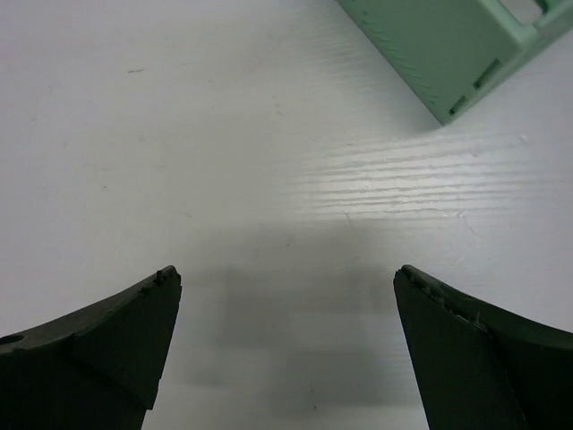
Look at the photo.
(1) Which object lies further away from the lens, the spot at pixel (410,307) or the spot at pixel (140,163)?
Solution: The spot at pixel (140,163)
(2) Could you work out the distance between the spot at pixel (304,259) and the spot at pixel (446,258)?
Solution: Approx. 7.6 cm
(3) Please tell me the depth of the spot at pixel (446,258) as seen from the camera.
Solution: Approx. 18.6 cm
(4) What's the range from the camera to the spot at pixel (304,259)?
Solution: Approx. 19.8 cm
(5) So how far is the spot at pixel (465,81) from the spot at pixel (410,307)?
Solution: Approx. 9.0 cm
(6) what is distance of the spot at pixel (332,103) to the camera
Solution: Approx. 19.7 cm
